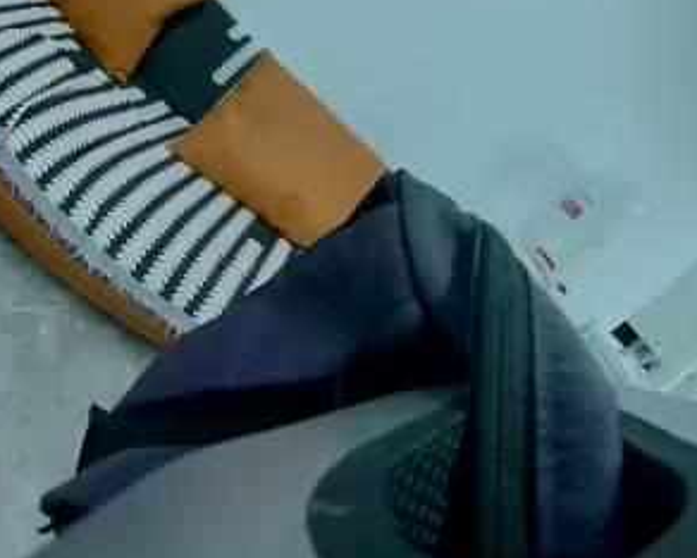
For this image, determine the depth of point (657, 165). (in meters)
Approx. 1.173 meters
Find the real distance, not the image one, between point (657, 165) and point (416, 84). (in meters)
Approx. 1.212 meters
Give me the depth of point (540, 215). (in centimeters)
Approx. 137.8 centimeters
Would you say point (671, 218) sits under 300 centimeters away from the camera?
Yes
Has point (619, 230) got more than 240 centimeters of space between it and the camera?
No
